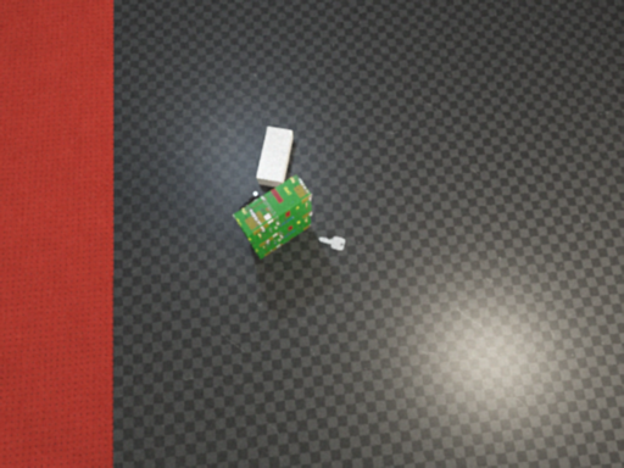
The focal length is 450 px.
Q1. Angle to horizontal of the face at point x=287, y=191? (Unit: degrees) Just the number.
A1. 0

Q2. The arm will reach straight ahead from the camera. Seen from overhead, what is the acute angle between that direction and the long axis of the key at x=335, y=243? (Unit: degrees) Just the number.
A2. 76

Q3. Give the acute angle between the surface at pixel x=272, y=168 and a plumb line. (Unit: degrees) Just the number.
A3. 90

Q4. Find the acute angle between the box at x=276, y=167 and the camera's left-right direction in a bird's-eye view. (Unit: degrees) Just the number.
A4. 80

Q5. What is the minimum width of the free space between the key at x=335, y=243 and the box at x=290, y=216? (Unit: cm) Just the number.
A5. 2.4

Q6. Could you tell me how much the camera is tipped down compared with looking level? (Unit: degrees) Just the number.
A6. 76

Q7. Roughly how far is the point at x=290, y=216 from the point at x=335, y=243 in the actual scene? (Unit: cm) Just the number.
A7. 13.6

